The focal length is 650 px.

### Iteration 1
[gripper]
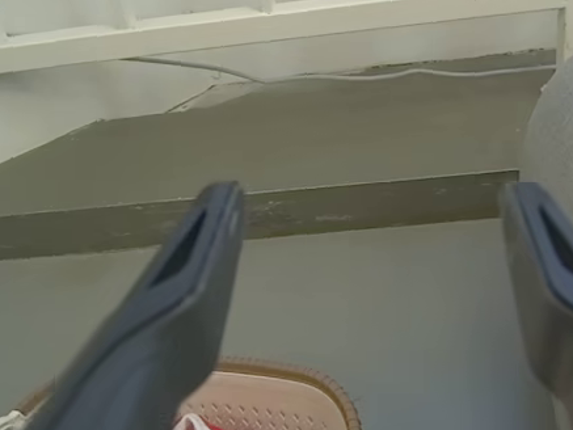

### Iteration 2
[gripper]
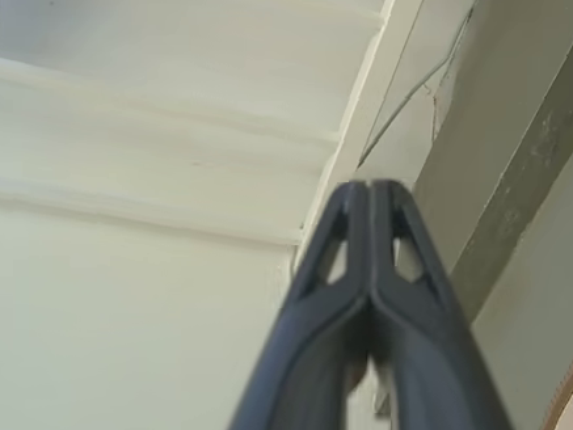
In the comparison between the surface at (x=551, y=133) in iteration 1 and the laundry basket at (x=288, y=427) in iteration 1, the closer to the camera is the surface at (x=551, y=133) in iteration 1.
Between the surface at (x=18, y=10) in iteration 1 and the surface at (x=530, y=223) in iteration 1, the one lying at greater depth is the surface at (x=18, y=10) in iteration 1.
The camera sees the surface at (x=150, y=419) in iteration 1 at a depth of 7.7 centimetres.
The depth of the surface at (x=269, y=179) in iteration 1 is 83.4 centimetres.
